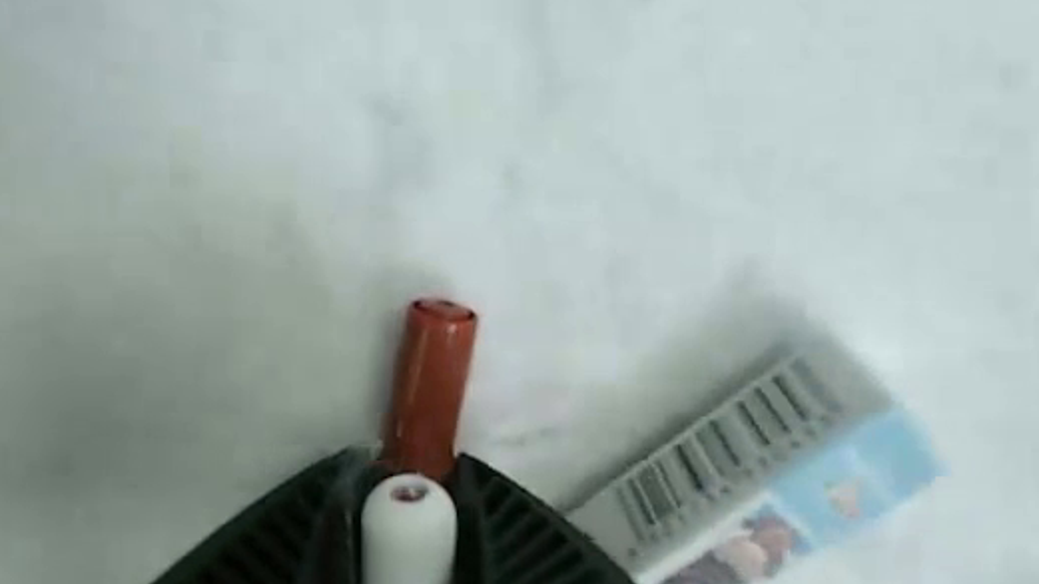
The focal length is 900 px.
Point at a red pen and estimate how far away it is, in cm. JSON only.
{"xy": [429, 371], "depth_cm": 12.5}
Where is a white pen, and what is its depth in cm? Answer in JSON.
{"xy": [407, 563], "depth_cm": 12.0}
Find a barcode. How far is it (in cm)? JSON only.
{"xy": [718, 451], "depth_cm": 12.8}
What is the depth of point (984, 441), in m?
0.130
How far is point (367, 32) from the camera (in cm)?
11.9
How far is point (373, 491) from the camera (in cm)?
12.3
